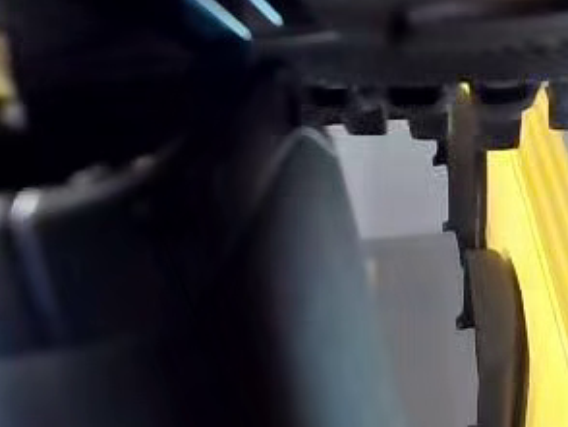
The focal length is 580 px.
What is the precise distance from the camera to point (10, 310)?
0.153ft

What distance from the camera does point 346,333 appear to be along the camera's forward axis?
0.07 m

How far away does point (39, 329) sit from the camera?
1.85 inches

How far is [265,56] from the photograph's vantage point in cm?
6.3

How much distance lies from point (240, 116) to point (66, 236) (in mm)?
18

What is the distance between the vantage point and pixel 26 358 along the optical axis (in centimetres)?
4.8

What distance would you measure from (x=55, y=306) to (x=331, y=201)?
3.1cm

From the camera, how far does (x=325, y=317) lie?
61mm

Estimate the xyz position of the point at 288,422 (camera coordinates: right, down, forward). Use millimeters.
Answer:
(1, 19, 56)

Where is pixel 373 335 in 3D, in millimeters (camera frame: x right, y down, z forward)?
(11, 15, 74)

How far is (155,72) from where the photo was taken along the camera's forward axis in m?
0.06

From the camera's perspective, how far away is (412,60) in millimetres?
65

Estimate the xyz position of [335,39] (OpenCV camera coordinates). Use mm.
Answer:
(5, -18, 61)

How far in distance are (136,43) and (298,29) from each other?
0.01m

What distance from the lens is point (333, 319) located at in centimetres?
6.2
